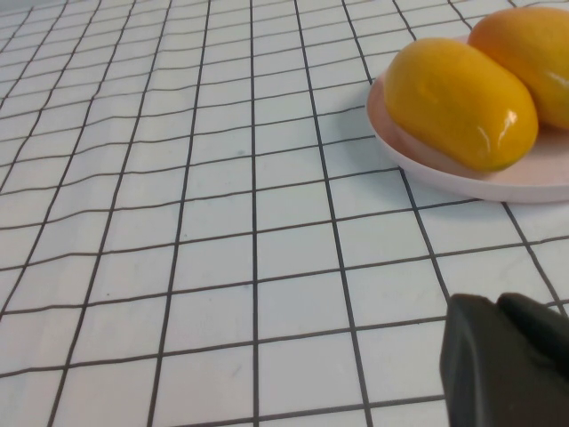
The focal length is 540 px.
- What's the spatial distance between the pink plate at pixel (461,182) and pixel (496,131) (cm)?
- 3.2 centimeters
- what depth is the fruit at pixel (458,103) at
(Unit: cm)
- 29.7 centimeters
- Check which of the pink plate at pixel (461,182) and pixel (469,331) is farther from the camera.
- The pink plate at pixel (461,182)
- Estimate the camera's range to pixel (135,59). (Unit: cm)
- 52.3 centimeters
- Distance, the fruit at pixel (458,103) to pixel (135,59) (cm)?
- 34.1 centimeters
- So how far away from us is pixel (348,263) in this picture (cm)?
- 28.9 centimeters
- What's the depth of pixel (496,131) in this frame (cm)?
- 28.5 centimeters
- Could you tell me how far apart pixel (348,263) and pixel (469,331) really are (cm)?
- 20.5 centimeters
